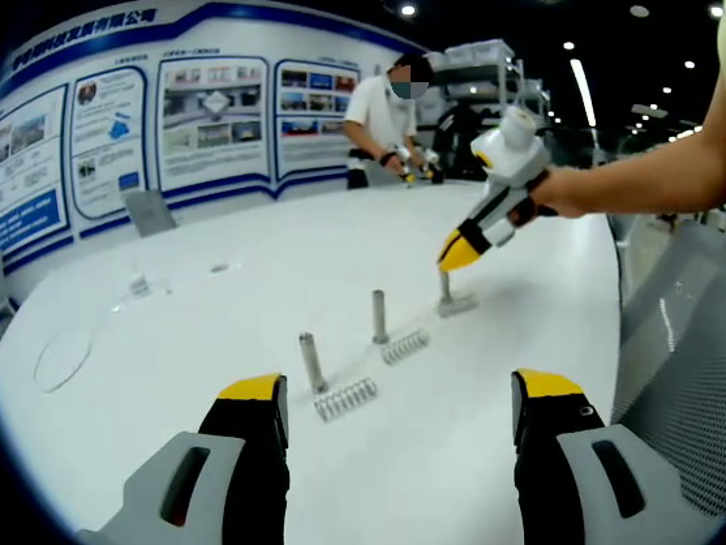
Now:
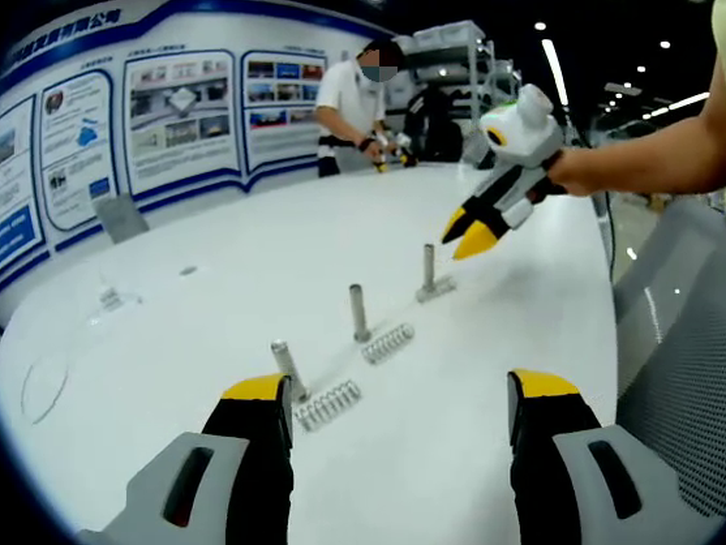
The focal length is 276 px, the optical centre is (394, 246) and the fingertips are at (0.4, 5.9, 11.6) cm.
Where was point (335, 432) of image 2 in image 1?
[350, 427]
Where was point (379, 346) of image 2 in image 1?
[396, 348]
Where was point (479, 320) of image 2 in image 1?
[493, 330]
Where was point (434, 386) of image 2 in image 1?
[444, 387]
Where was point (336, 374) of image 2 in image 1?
[355, 371]
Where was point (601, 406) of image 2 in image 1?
[603, 407]
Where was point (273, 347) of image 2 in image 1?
[300, 338]
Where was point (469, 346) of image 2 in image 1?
[481, 353]
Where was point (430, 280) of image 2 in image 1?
[447, 292]
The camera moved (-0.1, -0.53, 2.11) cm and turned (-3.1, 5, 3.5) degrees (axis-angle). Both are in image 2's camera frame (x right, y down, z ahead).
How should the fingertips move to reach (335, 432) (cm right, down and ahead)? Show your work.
Same point in image 1: (350, 427)
Lens distortion: too large to triangulate
Depth by eye: about 15.7 cm
Right of the camera: about -4.1 cm
Down from the camera: about 12.9 cm
Offset = (right, down, depth) - fingertips = (-4.1, 12.9, 15.7) - (0.4, 5.9, 11.6) = (-4.5, 7.0, 4.1) cm
Would closing now pinch that exact spot? no
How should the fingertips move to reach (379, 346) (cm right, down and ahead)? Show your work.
Same point in image 1: (396, 348)
Lens distortion: small
With the camera's turn undone = (396, 348) rotated by (3.1, -5, -3.5) degrees = (378, 332)
Disparity in y = 332 - 346 = -14 px
Pixels from centre = 332 - 246 = 86 px
Depth = (focal length * move down - pixels from centre * move ahead) / disparity = (276 * (-0.53) - 86 * 2.11) / (-14) = (-146.28 - 181.46) / (-14) = -327.74 / (-14) = 23.4 cm
Right of the camera: about -1.3 cm
Down from the camera: about 8.8 cm
Offset = (right, down, depth) - fingertips = (-1.3, 8.8, 23.4) - (0.4, 5.9, 11.6) = (-1.7, 2.9, 11.8) cm
Would closing now pinch that exact spot? no
